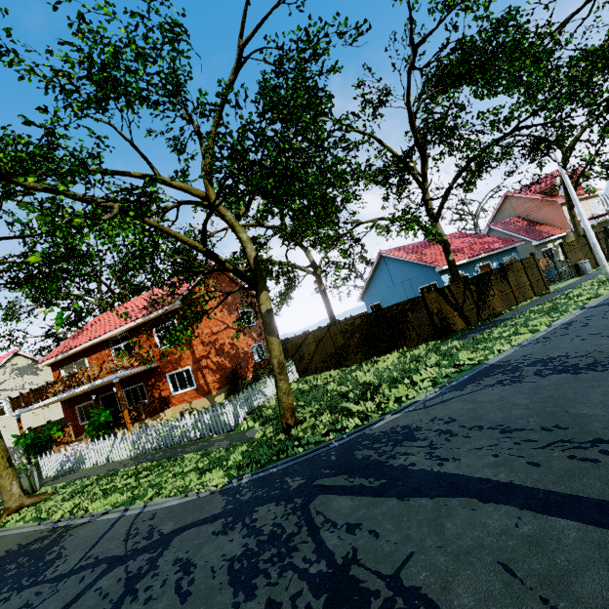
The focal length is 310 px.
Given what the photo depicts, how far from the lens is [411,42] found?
1249cm

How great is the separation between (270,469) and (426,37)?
15.9 metres

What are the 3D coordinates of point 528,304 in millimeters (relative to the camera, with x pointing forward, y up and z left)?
(17290, -36, -12324)

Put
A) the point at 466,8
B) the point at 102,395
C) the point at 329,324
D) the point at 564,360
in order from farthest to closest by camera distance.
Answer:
1. the point at 102,395
2. the point at 329,324
3. the point at 466,8
4. the point at 564,360

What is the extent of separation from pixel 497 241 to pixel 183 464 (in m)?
28.8

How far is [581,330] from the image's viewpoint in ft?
32.4

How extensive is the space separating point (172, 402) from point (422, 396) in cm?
1635

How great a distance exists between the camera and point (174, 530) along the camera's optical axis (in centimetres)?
609

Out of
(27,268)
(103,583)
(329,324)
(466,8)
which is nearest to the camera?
(103,583)

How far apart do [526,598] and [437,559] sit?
87 cm

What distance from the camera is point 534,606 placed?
2665mm

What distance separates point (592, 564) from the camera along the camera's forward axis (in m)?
2.84

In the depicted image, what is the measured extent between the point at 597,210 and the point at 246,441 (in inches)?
1686

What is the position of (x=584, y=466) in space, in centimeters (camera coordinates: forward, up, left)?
(407, -209, -361)

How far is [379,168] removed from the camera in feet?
68.1

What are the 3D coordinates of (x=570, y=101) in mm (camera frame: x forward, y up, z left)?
(14390, 9328, -12190)

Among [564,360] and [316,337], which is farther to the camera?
[316,337]

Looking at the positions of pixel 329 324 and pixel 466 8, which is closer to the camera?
pixel 466 8

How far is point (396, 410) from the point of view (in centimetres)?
835

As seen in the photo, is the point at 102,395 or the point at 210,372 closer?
the point at 210,372

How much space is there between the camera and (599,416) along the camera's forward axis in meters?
5.02

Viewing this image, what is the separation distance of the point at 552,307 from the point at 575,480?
13.2 meters

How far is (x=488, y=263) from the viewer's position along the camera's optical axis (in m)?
25.6
